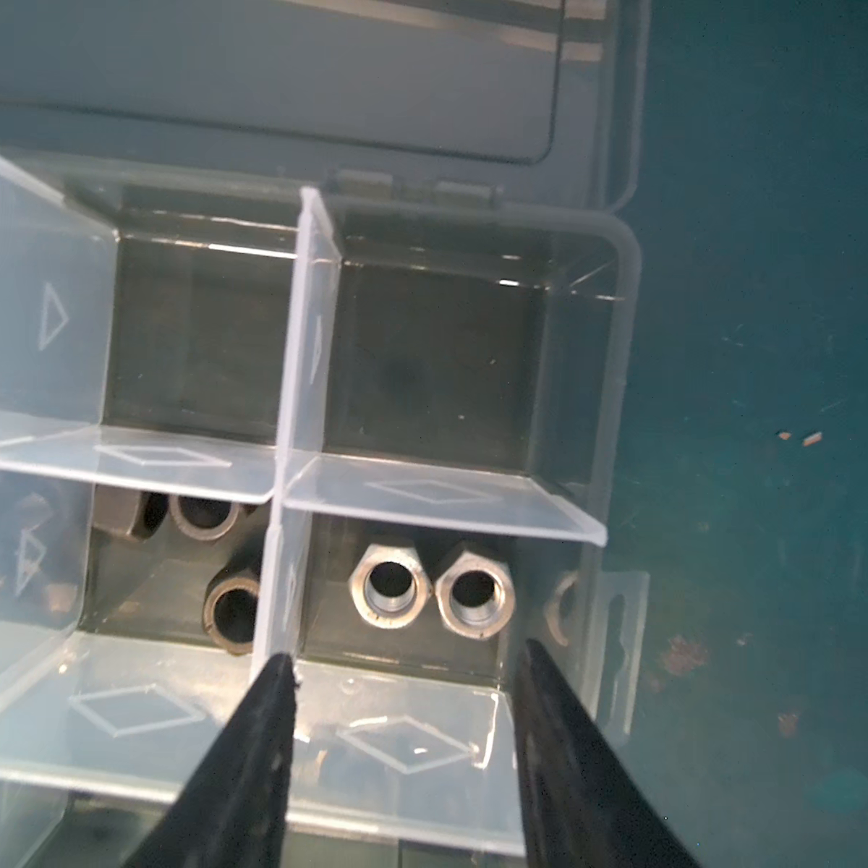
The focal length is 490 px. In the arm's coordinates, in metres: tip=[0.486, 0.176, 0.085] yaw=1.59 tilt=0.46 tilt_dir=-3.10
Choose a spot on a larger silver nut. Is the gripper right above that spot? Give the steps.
Larger silver nut: at (391, 589)
Where the gripper would land: (399, 596)
Offset right in the picture ≈ -0.002 m
Offset up in the picture ≈ 0.000 m
Picture right, in the arm's axes = (cos(yaw), sin(yaw)) = (cos(1.59), sin(1.59)) = (-0.019, 1.000)
Picture up, in the arm's axes = (-sin(yaw), cos(yaw)) = (-1.000, -0.019)
Move = offset right · picture right + offset up · picture up = -0.002 · (-0.019, 1.000) + 0.000 · (-1.000, -0.019) = (0.000, -0.002) m
Goal = tip + move = (0.486, 0.176) + (0.000, -0.002) = (0.486, 0.174) m
Length of the move = √(0.000² + (-0.002)²) = 0.002 m
Lined up (within 0.02 m)? 0.002 < 0.02, so yes
